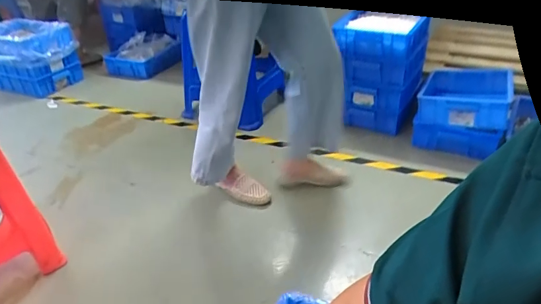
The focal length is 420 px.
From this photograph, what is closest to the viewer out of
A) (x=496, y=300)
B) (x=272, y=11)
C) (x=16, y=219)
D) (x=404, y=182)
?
(x=496, y=300)

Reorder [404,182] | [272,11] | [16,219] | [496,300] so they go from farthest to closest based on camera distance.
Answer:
[404,182] > [16,219] > [272,11] > [496,300]

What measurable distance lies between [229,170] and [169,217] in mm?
242

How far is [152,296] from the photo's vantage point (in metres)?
1.09

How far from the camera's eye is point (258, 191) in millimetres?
1352

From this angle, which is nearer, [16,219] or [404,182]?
[16,219]

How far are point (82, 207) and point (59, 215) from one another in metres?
0.09

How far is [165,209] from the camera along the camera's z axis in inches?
46.79

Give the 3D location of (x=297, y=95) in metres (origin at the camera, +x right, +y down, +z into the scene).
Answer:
(0.081, -0.167, 1.226)

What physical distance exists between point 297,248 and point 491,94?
32.44 inches

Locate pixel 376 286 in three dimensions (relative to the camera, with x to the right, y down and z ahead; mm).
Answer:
(87, 111, 343)

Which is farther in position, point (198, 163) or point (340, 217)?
point (340, 217)

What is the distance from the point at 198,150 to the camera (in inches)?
44.64

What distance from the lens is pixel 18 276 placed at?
1.18 meters

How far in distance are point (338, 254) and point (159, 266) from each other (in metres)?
0.53

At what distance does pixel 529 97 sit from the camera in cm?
148.2

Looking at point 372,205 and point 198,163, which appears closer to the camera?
point 198,163

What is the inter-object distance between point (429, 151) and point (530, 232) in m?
1.30

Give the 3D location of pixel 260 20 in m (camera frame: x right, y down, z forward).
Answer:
(-0.019, -0.255, 0.806)

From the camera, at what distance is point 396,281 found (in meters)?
0.32

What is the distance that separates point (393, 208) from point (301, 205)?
292 mm

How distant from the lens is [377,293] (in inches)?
13.37

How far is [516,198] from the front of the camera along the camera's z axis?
22.8 centimetres
